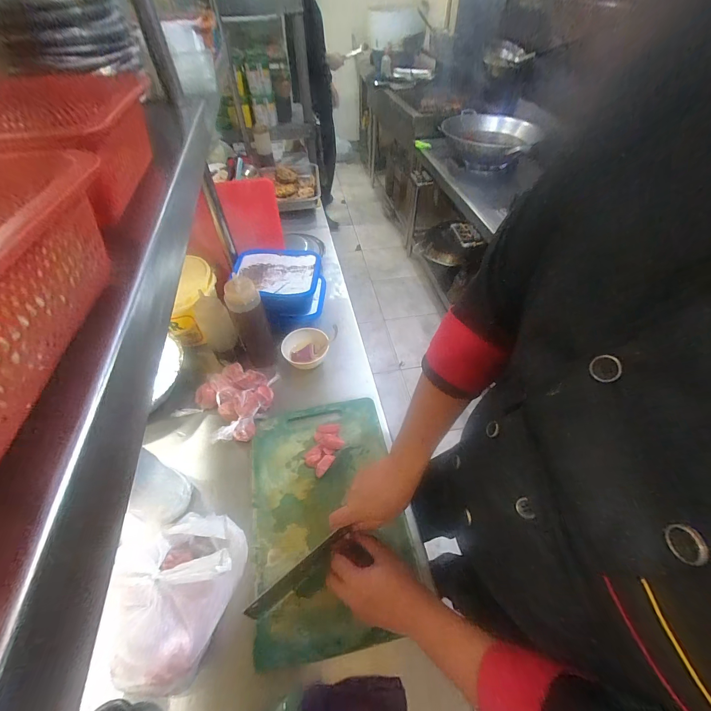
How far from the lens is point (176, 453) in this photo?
2.039 ft

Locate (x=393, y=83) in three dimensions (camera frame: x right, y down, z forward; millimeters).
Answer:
(266, -1881, 2189)

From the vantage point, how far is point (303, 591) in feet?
1.573

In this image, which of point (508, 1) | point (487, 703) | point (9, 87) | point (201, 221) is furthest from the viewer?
point (508, 1)

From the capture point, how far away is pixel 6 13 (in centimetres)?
32.6

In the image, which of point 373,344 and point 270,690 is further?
point 373,344

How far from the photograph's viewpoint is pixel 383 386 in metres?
1.731

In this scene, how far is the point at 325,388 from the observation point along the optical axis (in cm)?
72.5

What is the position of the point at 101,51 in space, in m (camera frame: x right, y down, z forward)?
(-0.321, -0.383, 0.399)

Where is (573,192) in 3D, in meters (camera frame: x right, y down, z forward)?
(0.947, -0.709, 1.374)

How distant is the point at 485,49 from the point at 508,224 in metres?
1.025

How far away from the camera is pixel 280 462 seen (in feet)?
1.971

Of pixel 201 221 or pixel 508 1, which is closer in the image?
pixel 201 221

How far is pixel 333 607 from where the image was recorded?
469 millimetres

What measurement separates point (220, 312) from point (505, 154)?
146.0 centimetres

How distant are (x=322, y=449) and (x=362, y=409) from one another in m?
0.123

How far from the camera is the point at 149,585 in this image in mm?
430

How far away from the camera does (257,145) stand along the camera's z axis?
152.8 cm

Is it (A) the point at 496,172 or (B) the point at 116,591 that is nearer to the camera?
(B) the point at 116,591

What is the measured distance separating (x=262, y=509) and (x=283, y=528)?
0.161ft

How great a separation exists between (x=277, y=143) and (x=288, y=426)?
1.478m

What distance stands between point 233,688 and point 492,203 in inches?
64.37

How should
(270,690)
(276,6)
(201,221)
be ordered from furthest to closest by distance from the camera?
(276,6) > (201,221) > (270,690)
